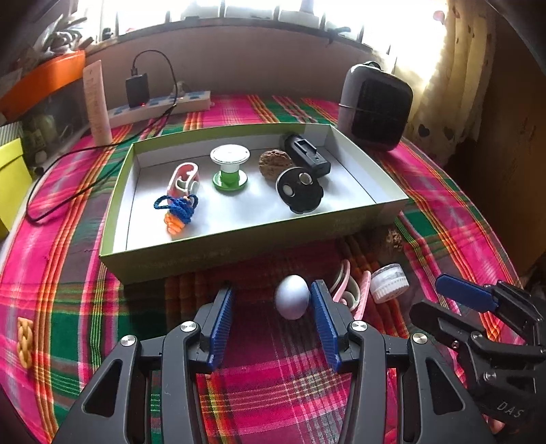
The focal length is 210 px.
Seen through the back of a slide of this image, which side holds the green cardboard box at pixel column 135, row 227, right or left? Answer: right
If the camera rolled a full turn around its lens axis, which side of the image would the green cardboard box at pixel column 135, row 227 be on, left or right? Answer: left
